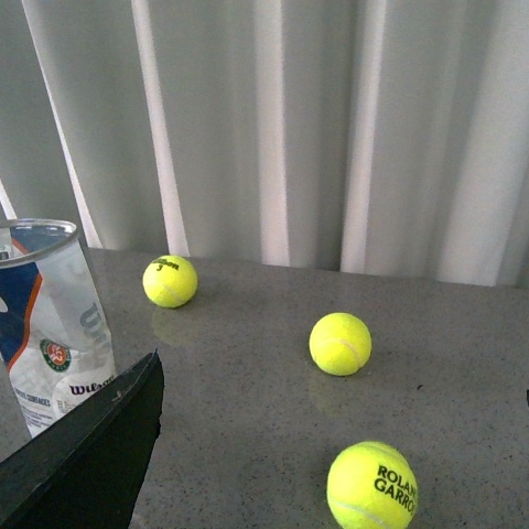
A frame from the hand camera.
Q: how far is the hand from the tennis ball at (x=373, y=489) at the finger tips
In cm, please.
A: Looks like 23.9 cm.
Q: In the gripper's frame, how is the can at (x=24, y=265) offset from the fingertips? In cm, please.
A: Measured from the fingertips in the end effector's frame, the can at (x=24, y=265) lies 16.5 cm to the left, 5.1 cm down and 13.7 cm forward.
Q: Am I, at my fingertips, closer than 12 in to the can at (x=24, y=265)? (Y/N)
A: Y
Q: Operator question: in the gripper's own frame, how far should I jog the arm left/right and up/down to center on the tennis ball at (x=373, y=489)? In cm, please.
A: You'd move 3.9 cm to the right and 21.0 cm down.
